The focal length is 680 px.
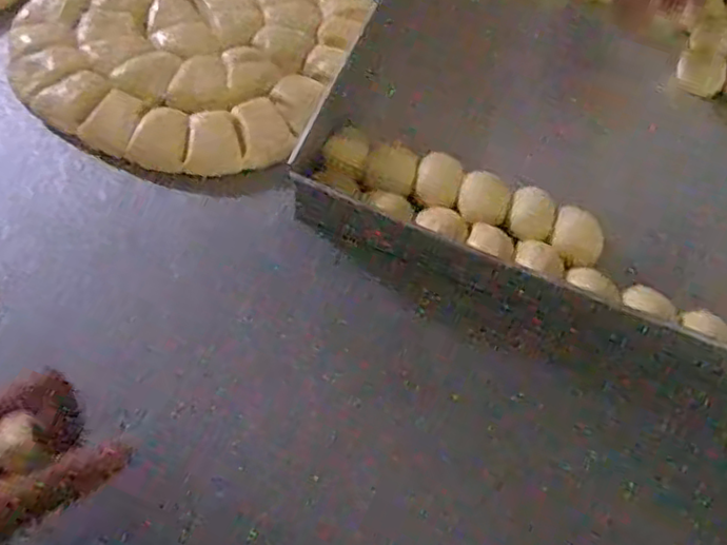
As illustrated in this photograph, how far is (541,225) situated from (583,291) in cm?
5.7

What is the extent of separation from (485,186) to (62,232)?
0.301m

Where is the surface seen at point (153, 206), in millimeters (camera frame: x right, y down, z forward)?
(-152, -49, 490)

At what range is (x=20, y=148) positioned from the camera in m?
0.498

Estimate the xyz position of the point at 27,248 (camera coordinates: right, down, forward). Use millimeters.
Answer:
(-229, -18, 468)

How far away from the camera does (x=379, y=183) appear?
0.492 metres

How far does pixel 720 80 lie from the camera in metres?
0.566

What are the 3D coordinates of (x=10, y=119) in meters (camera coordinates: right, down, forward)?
(-0.270, -0.118, 0.512)

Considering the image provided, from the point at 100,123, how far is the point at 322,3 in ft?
0.680

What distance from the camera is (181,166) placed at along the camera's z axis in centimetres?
49.6

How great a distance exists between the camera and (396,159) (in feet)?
1.630

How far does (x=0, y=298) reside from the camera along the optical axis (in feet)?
1.486

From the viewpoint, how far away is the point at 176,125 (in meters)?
0.504

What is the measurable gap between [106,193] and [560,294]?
327mm

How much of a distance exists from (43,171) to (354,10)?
27.7 centimetres

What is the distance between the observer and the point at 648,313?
453mm

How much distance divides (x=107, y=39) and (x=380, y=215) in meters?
0.264

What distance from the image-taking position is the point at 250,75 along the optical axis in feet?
1.731
